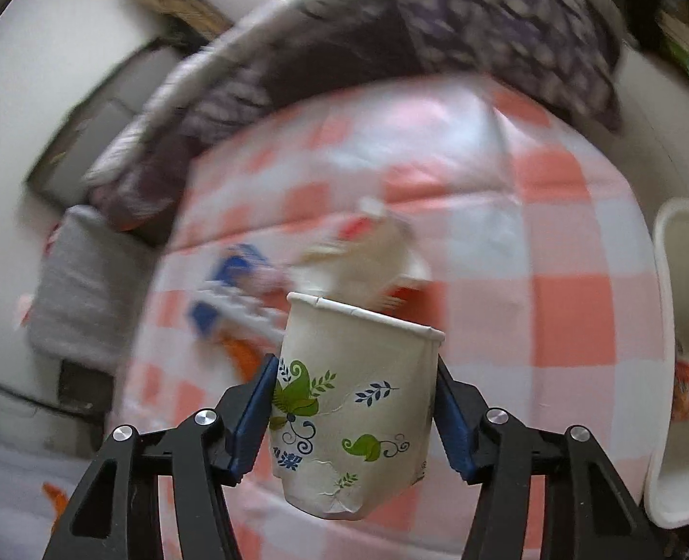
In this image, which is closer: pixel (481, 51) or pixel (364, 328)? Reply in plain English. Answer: Of pixel (481, 51) and pixel (364, 328), the shallower in depth is pixel (364, 328).
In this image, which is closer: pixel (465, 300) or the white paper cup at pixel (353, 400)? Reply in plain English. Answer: Of pixel (465, 300) and the white paper cup at pixel (353, 400), the shallower in depth is the white paper cup at pixel (353, 400).
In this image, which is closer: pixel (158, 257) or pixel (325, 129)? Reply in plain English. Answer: Of pixel (158, 257) and pixel (325, 129), the shallower in depth is pixel (325, 129).
